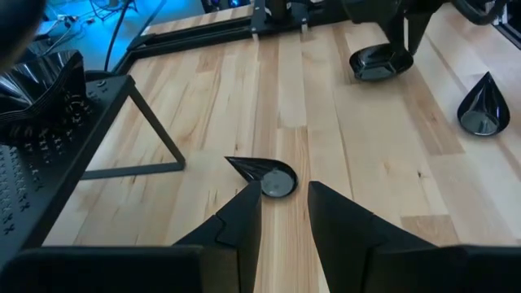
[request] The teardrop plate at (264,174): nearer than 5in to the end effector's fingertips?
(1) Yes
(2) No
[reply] (2)
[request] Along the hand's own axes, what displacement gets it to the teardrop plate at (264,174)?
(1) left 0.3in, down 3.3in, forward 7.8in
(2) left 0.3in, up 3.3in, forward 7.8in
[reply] (1)
